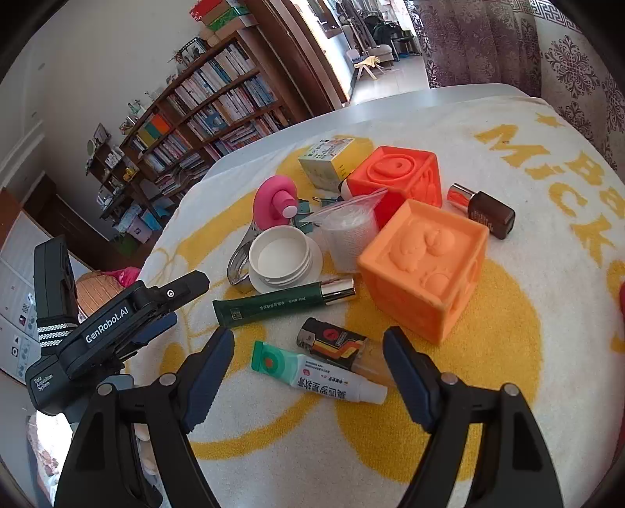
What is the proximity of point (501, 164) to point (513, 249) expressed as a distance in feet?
0.363

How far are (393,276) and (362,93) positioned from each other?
295.5 centimetres

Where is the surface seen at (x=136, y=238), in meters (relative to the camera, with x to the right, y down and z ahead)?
(-2.232, -0.361, 2.512)

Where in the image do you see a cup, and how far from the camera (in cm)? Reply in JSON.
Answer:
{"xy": [350, 231], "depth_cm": 14.8}

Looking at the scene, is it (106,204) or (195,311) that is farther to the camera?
(106,204)

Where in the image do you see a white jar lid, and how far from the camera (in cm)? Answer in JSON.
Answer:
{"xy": [283, 258], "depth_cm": 19.3}

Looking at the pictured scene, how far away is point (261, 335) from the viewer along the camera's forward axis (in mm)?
186

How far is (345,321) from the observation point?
6.34 inches

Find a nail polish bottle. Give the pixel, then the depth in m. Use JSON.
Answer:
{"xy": [483, 209], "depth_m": 0.137}

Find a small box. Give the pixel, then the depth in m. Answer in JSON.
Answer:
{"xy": [328, 162], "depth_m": 0.214}

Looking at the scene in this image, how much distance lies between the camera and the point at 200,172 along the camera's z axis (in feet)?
5.620

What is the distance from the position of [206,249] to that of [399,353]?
289 millimetres

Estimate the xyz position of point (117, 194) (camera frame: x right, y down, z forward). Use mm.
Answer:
(-2093, -790, 1927)

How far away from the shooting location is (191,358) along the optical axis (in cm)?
8.2

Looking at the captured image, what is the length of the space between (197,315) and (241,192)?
212 mm

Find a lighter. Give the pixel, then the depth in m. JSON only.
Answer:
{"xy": [336, 344], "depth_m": 0.143}

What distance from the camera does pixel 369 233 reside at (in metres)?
0.151

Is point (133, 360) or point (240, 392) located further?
point (133, 360)

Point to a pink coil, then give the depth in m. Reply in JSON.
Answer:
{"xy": [274, 201], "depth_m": 0.180}

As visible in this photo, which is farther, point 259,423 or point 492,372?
point 259,423

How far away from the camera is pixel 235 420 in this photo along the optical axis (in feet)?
0.484

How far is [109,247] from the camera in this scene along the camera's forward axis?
2.758 metres

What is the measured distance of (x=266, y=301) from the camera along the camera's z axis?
0.179 metres
